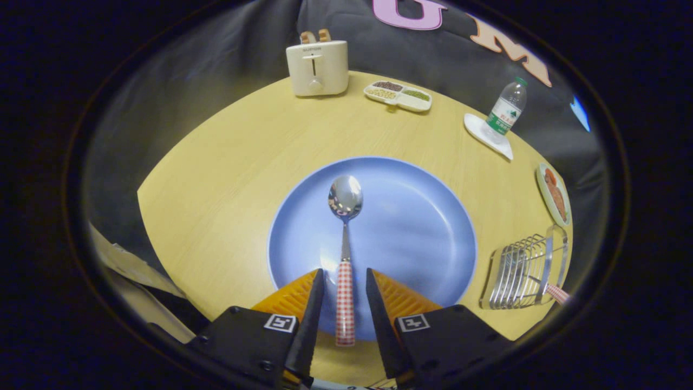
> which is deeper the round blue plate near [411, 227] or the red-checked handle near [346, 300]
The round blue plate
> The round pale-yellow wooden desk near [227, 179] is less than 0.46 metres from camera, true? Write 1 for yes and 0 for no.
1
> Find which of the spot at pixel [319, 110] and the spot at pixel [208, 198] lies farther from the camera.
The spot at pixel [319, 110]
